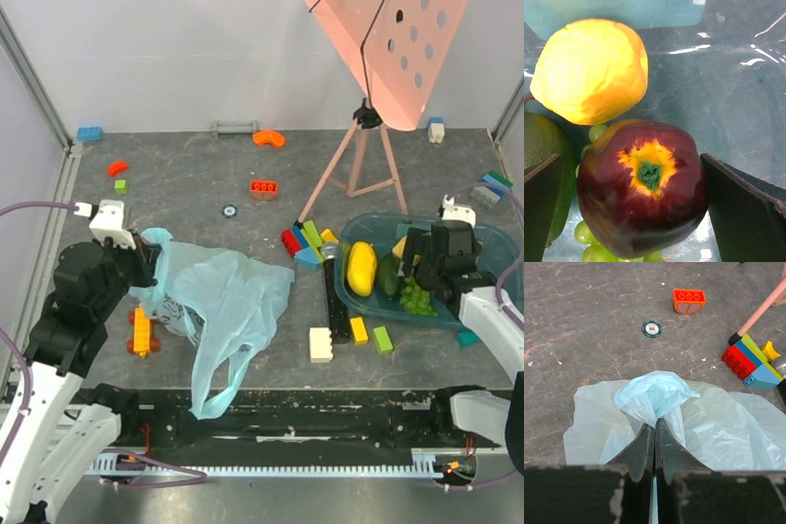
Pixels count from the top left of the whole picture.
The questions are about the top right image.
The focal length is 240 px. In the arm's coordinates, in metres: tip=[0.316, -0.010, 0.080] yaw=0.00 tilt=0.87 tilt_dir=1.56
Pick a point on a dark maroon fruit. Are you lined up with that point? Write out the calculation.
Dark maroon fruit: at (643, 185)
Going straight down, the gripper lands at: (631, 158)
Error right in the picture ≈ 0.005 m
Error up in the picture ≈ -0.004 m
Picture right, in the arm's axes = (cos(yaw), sin(yaw)) = (cos(0.00), sin(0.00)) = (1.000, 0.000)
Picture up, in the arm's axes = (-sin(yaw), cos(yaw)) = (0.000, 1.000)
Move = error right × picture right + error up × picture up = 0.005 × (1.000, 0.000) + (-0.004) × (0.000, 1.000) = (0.005, -0.004) m
Goal = tip + move = (0.316, -0.010) + (0.005, -0.004) = (0.321, -0.014) m
Distance to move = √(0.005² + (-0.004)²) = 0.006 m
Lined up (within 0.02 m)? 0.006 < 0.02, so yes
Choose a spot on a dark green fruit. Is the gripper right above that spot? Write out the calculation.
Dark green fruit: at (531, 147)
Going straight down, the gripper lands at: (631, 158)
Error right in the picture ≈ -0.068 m
Error up in the picture ≈ 0.007 m
Picture right, in the arm's axes = (cos(yaw), sin(yaw)) = (cos(0.00), sin(0.00)) = (1.000, 0.000)
Picture up, in the arm's axes = (-sin(yaw), cos(yaw)) = (0.000, 1.000)
Move = error right × picture right + error up × picture up = -0.068 × (1.000, 0.000) + 0.007 × (0.000, 1.000) = (-0.068, 0.007) m
Goal = tip + move = (0.316, -0.010) + (-0.068, 0.007) = (0.248, -0.003) m
Distance to move = √((-0.068)² + 0.007²) = 0.068 m
Lined up (within 0.02 m)? 0.068 ≥ 0.02, so no
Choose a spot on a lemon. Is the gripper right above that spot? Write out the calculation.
Lemon: at (591, 71)
Going straight down, the gripper lands at: (631, 158)
Error right in the picture ≈ -0.024 m
Error up in the picture ≈ 0.054 m
Picture right, in the arm's axes = (cos(yaw), sin(yaw)) = (cos(0.00), sin(0.00)) = (1.000, 0.000)
Picture up, in the arm's axes = (-sin(yaw), cos(yaw)) = (0.000, 1.000)
Move = error right × picture right + error up × picture up = -0.024 × (1.000, 0.000) + 0.054 × (0.000, 1.000) = (-0.024, 0.054) m
Goal = tip + move = (0.316, -0.010) + (-0.024, 0.054) = (0.292, 0.044) m
Distance to move = √((-0.024)² + 0.054²) = 0.059 m
Lined up (within 0.02 m)? 0.059 ≥ 0.02, so no
